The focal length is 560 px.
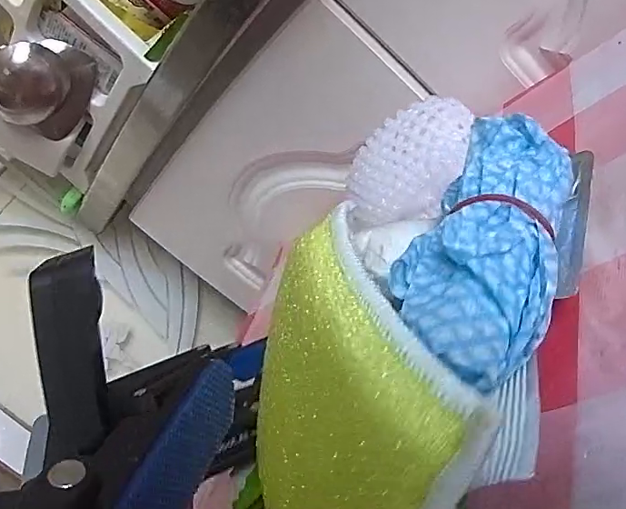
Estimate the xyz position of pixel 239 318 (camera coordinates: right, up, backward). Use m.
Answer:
(-0.107, -0.091, -0.790)

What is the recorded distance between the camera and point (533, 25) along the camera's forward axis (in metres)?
0.314

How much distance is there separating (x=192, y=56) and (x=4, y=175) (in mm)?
406

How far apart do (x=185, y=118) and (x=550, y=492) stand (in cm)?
42.8

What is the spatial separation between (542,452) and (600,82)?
0.206 m

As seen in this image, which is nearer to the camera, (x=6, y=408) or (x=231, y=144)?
(x=231, y=144)

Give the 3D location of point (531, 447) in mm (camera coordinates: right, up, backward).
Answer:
(69, -65, -164)

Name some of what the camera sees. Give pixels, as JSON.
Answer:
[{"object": "red band", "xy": [508, 199]}]

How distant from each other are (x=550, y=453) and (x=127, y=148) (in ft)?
1.573

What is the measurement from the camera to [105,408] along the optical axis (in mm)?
219

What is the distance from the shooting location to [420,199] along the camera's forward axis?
0.954 feet

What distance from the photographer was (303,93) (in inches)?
16.75

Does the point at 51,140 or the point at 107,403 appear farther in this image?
the point at 51,140

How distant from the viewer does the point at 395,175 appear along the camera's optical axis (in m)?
0.299

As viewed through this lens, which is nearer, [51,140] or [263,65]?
[263,65]

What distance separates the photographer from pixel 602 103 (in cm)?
24.7

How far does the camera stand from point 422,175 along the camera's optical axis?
289 mm

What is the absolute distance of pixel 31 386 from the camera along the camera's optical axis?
0.598 meters
